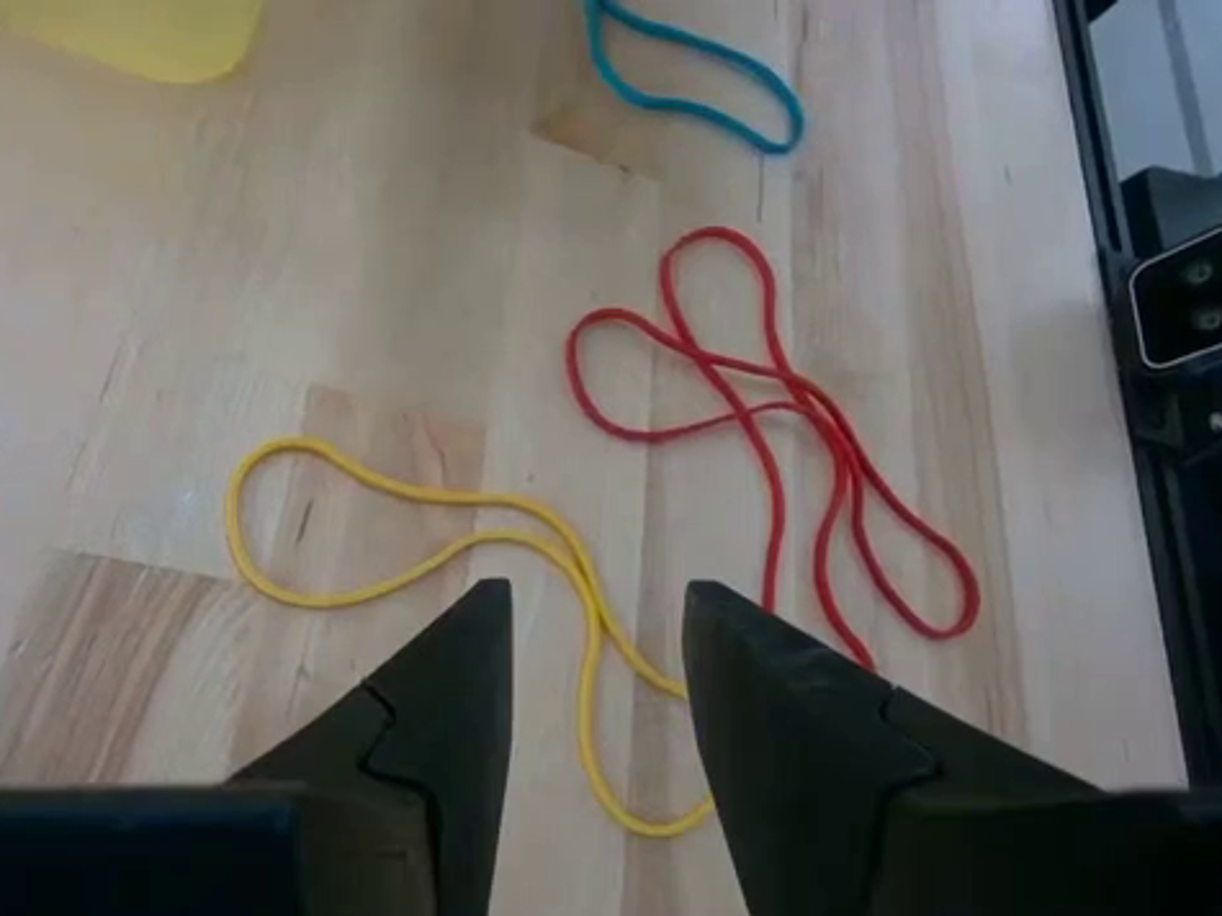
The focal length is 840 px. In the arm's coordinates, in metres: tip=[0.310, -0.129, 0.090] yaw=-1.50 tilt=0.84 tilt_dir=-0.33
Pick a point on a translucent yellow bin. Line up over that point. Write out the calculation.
Translucent yellow bin: at (173, 39)
Going straight down, the gripper lands at: (425, 699)
Error right in the picture: about -0.075 m
Error up in the picture: about 0.156 m
Picture right, in the arm's axes = (cos(yaw), sin(yaw)) = (cos(-1.50), sin(-1.50)) = (0.071, -0.997)
Picture up, in the arm's axes = (-sin(yaw), cos(yaw)) = (0.997, 0.071)
Move = error right * picture right + error up * picture up = -0.075 * (0.071, -0.997) + 0.156 * (0.997, 0.071) = (0.150, 0.086) m
New position = tip + move = (0.310, -0.129) + (0.150, 0.086) = (0.460, -0.043) m
Length of the move = sqrt(0.150^2 + 0.086^2) = 0.173 m
Lined up before moving (within 0.02 m)? 0.173 >= 0.02, so no
